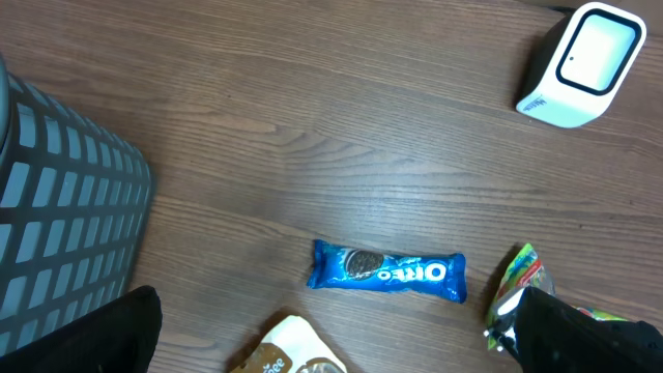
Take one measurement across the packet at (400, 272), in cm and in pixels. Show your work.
Real size ≈ 18.4 cm
Edge pixels: (315, 264), (464, 279)
Size in pixels = √((464 − 315)² + (279 − 264)²) = 150 px
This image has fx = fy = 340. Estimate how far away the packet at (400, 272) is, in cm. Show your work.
Depth = focal length × real size ÷ size in pixels = 340 × 18.4 ÷ 150 = 41.7 cm
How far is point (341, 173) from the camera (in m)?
0.441
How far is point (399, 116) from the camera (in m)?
0.451
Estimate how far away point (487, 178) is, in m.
0.452
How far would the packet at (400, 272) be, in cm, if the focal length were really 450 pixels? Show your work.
Depth = focal length × real size ÷ size in pixels = 450 × 18.4 ÷ 150 = 55.2 cm
